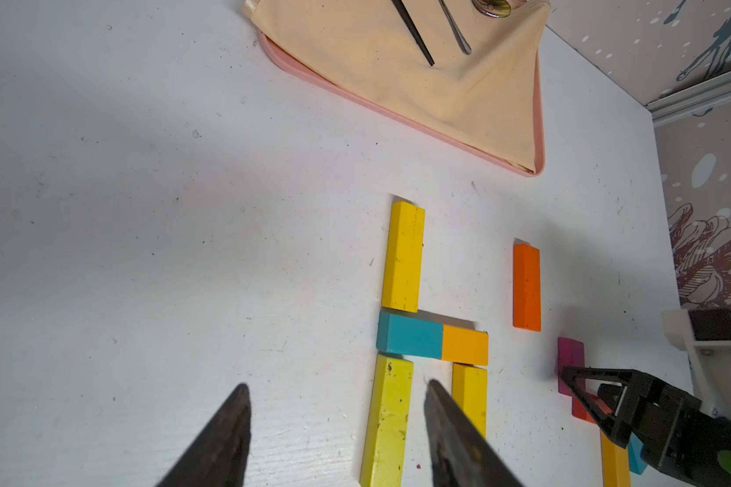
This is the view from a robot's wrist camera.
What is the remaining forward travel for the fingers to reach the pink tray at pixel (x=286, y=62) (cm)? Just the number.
21.1
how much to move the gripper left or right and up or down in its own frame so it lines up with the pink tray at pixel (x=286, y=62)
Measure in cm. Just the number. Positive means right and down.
[-4.0, -9.2]
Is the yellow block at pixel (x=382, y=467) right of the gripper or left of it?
right
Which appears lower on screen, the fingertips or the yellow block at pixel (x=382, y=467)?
the yellow block at pixel (x=382, y=467)
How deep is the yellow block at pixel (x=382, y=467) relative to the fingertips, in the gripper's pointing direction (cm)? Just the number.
5.8
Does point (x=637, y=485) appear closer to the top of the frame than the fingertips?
no
